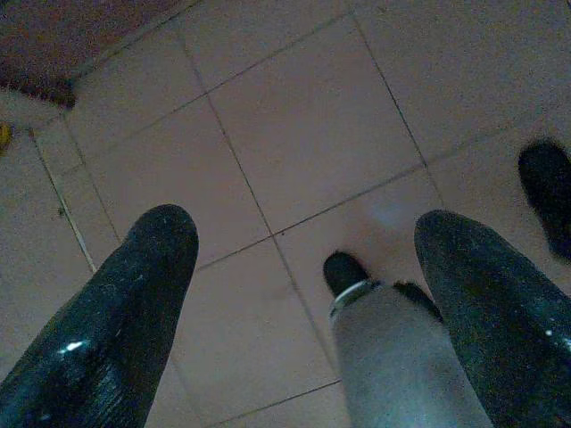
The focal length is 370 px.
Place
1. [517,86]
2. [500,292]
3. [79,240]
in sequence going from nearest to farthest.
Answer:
[500,292]
[517,86]
[79,240]

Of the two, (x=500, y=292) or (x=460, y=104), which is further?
(x=460, y=104)

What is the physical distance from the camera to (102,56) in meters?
0.681

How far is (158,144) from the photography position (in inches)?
26.97

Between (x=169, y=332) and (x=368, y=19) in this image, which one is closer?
(x=169, y=332)

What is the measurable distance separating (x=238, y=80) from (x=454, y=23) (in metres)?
0.377

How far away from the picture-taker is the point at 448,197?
599mm

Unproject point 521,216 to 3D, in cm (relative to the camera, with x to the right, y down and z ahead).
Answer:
(37.9, 0.5, 58.1)

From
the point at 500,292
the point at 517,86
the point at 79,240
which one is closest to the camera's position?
the point at 500,292

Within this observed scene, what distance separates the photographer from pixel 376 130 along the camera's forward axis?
0.614 meters

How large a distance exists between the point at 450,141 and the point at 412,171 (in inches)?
3.07

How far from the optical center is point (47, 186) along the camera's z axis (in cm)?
73.6

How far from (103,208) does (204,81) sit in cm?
32.2

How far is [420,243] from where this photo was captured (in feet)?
0.327

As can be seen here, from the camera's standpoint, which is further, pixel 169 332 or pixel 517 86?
pixel 517 86

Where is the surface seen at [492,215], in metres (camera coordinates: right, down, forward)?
(0.335, 0.004, 0.589)

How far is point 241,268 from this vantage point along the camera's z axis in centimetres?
67.2

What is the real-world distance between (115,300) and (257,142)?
23.96 inches

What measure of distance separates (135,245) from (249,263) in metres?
0.602

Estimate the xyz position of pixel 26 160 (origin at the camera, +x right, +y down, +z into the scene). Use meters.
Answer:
(-0.551, -0.111, 0.742)

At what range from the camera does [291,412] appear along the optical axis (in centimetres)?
66.9

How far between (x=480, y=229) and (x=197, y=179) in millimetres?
637

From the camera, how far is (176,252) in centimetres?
8.1
